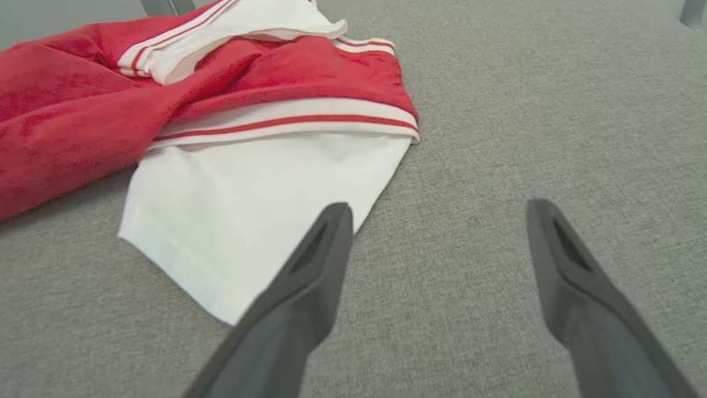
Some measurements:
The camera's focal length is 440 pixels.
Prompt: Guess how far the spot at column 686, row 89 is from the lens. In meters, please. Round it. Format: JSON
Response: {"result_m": 0.24}

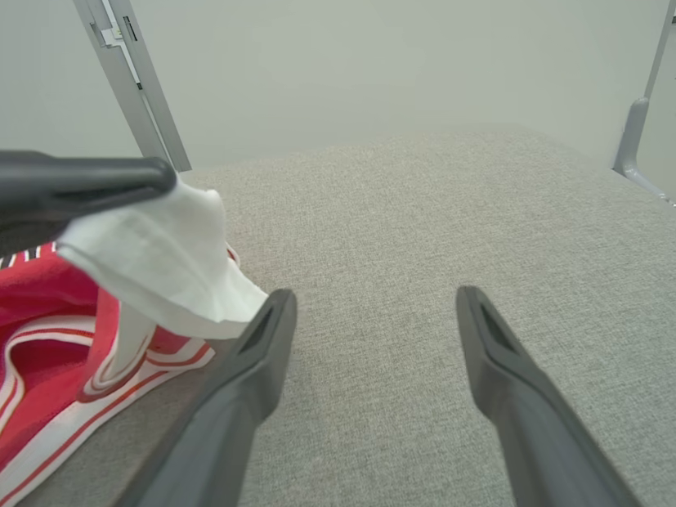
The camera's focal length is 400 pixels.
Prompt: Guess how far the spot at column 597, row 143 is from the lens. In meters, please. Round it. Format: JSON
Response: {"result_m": 0.90}

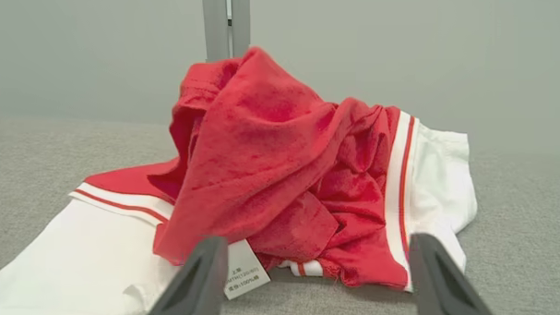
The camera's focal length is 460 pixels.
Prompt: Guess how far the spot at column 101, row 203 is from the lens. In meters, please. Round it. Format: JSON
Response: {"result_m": 0.33}

